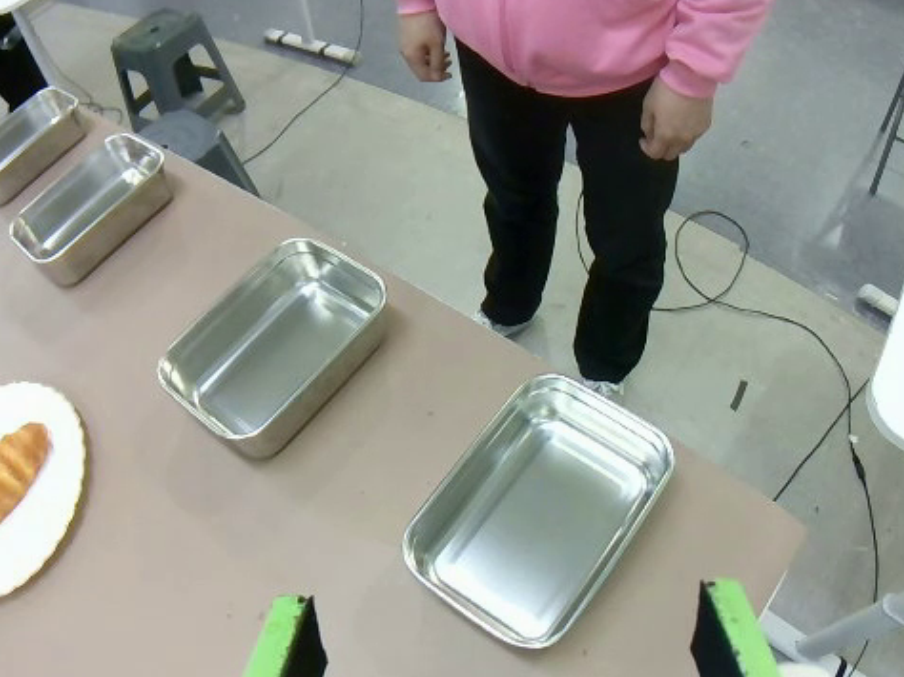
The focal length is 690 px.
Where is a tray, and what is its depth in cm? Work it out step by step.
Pixel: (529, 525)
Edge pixels: (466, 454), (617, 562)
Span in pixels = sqrt((617 - 466)^2 + (562 - 454)^2) = 186 px
Real span: about 13.1 cm
Depth = focal length * real span / span in pixels = 690 * 13.1 / 186 = 48.6 cm
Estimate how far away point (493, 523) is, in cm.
51.7
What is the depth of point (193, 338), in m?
0.554
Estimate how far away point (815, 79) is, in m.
2.237
